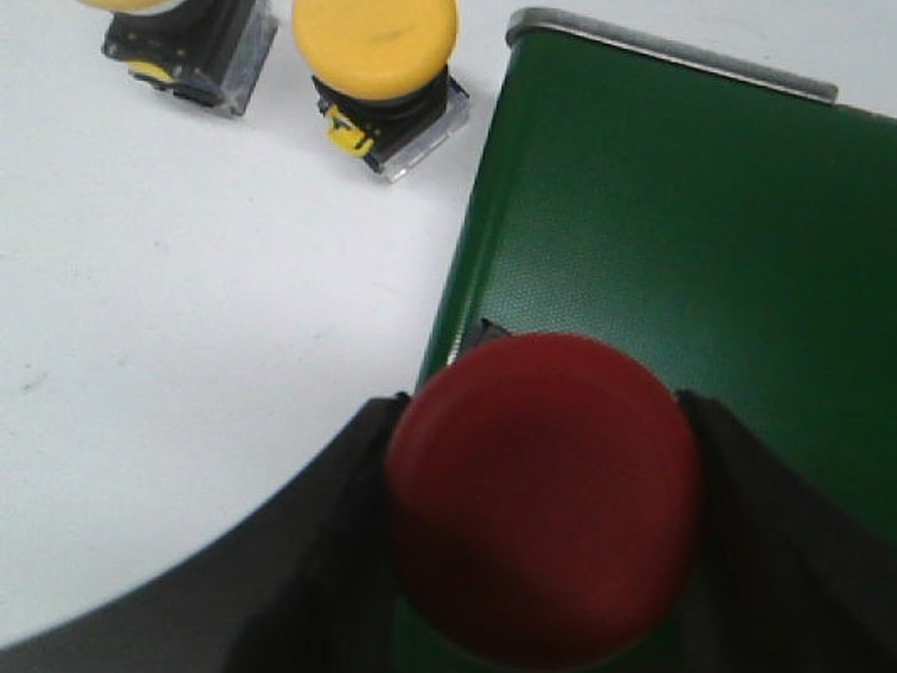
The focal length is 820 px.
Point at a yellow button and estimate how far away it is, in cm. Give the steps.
Position in the image: (372, 9)
Endpoints: (293, 21), (456, 21)
Size in pixels = 456 - 293 = 163 px
Physical size ≈ 3.7 cm
Distance from the camera = focal length * physical size / size in pixels = 820 * 3.7 / 163 = 18.6 cm
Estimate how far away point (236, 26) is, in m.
0.237
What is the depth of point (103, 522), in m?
0.238
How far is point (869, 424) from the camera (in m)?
0.190
